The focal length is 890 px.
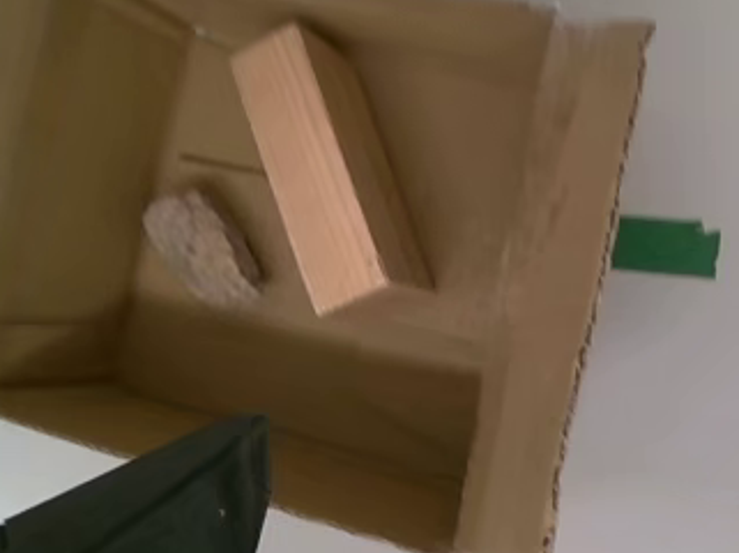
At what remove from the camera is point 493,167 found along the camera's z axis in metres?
0.424

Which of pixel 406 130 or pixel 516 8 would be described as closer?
pixel 516 8

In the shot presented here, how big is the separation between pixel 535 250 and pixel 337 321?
182mm

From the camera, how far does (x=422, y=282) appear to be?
417 mm

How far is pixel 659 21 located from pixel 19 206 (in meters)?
0.300

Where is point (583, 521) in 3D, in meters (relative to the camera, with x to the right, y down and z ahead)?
(0.100, 0.114, 0.407)

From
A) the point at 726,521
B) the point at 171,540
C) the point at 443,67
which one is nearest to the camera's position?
the point at 171,540

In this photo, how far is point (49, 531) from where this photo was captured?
0.081 metres

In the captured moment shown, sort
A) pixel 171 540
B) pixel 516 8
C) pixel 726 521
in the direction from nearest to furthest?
pixel 171 540 → pixel 516 8 → pixel 726 521

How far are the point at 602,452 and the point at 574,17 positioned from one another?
208 mm

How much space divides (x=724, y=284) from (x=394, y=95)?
0.600ft

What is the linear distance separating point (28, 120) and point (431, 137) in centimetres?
17.6

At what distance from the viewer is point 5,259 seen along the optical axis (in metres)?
0.422

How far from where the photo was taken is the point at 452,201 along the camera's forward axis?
43.1 centimetres

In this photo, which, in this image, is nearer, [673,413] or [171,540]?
[171,540]

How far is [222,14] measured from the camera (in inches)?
17.99

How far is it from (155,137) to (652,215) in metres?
0.260

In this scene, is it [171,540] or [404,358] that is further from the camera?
[404,358]

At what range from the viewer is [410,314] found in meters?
0.437

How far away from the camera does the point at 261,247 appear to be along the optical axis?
0.472 meters

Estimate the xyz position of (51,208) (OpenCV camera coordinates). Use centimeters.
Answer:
(-14.2, -3.1, 44.0)

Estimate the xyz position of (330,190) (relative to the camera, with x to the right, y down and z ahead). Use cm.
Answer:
(-1.5, -3.6, 39.0)

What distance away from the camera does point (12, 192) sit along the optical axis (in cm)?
41.9
